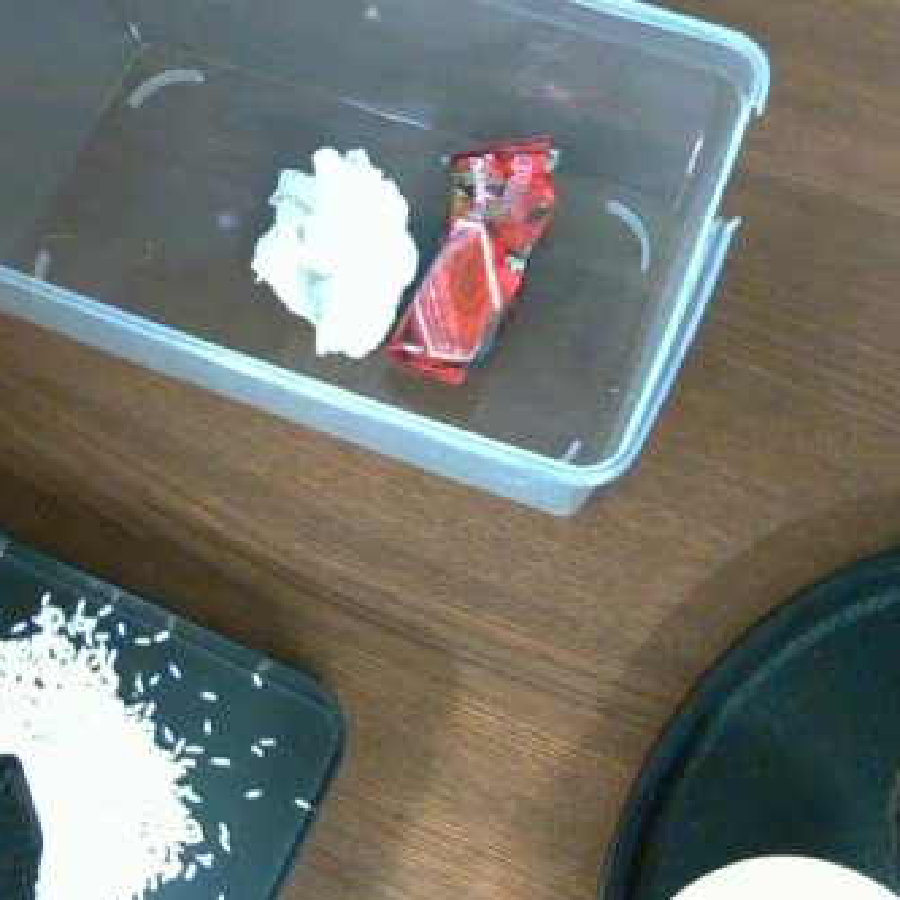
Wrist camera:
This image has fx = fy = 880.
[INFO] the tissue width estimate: 69 mm
